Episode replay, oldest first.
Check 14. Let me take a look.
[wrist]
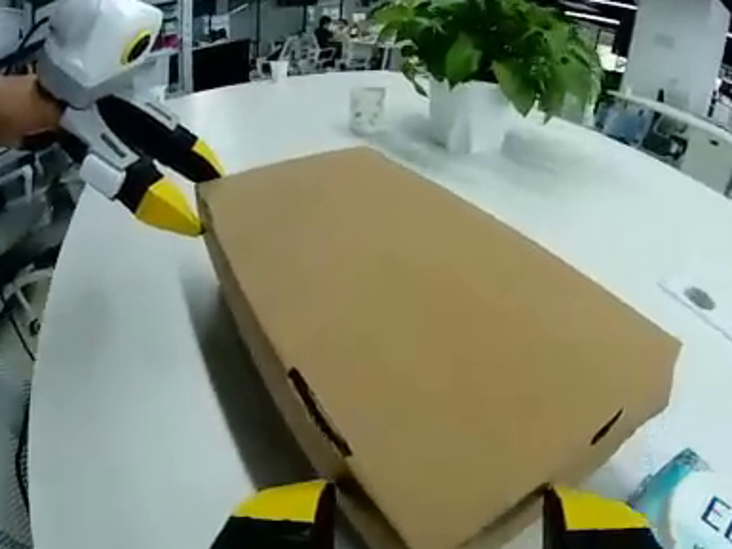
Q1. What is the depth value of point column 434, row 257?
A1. 17 cm

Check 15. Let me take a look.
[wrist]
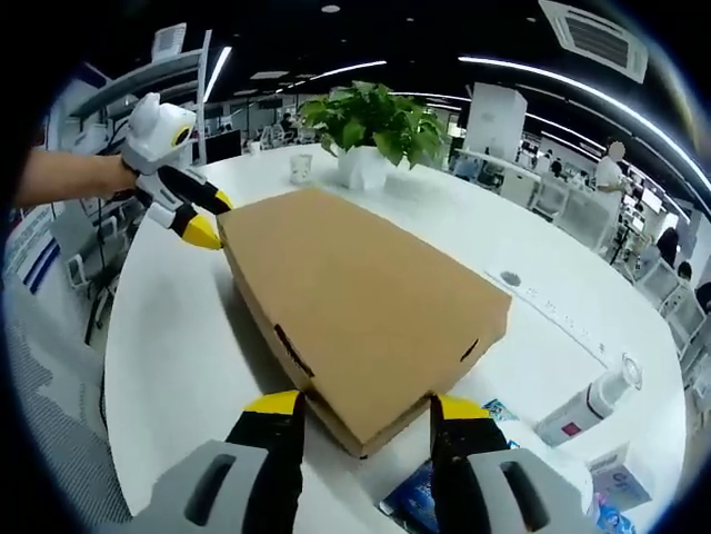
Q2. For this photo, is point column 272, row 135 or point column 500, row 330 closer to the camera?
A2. point column 500, row 330

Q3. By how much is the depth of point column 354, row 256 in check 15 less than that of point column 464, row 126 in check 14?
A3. 44 cm

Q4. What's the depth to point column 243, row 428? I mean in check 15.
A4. 7 cm

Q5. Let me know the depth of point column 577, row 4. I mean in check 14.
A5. 446 cm

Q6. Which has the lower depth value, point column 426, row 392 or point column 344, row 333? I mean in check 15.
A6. point column 426, row 392

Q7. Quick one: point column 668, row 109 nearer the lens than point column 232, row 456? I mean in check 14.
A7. no

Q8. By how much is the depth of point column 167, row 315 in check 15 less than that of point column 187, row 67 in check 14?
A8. 150 cm

